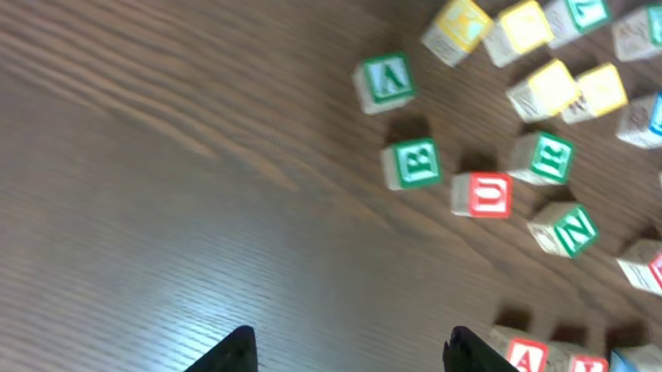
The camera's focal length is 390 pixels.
> how much to nudge the hand left or right for the wooden cube at pixel column 654, row 265
(Unit: inches) Number only. Use signs: + is right.
9.1
> What's the depth of the wooden cube at pixel column 654, row 265 in this frame? (Unit: inches) Number only.
11.3
> Align with the block at pixel column 562, row 226: left or right?
right
> What forward distance along the approach axis separates the fingertips from the block at pixel column 562, row 226? (Unit: inches) Number only.
6.8
